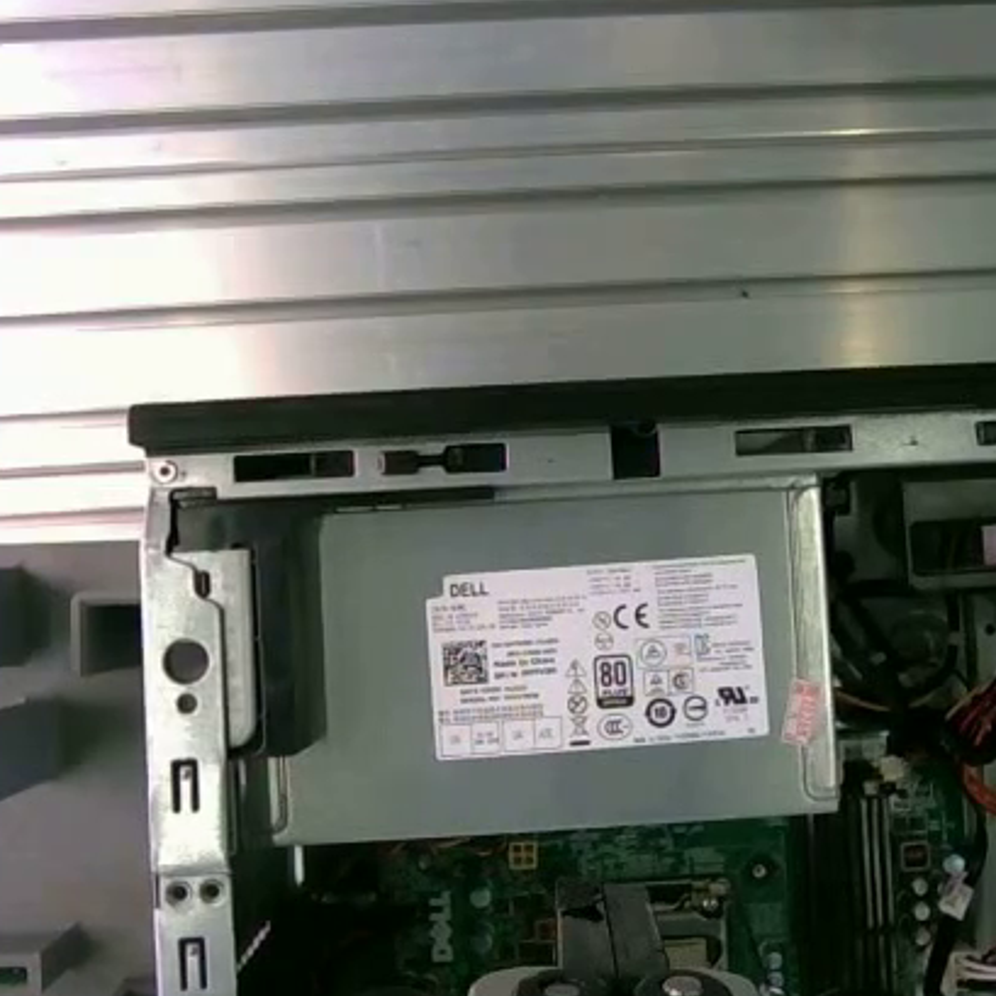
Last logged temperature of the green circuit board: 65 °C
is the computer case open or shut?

The case is open.

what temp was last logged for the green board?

65 °C

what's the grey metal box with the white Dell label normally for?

Supplying power to a computer

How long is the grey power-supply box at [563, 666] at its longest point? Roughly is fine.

Roughly 12 centimetres

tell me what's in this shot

A Dell desktop computer with its insides exposed, showing a labelled power supply and a green circuit board, next to a ribbed metal surface.

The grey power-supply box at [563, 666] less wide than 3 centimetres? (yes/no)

No

